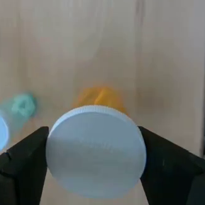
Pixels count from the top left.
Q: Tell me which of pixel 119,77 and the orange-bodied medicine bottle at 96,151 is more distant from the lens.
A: pixel 119,77
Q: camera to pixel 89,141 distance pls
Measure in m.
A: around 0.086 metres
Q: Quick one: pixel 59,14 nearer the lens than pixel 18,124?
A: no
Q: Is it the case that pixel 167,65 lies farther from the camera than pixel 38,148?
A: yes
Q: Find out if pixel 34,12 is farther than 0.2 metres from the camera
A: no
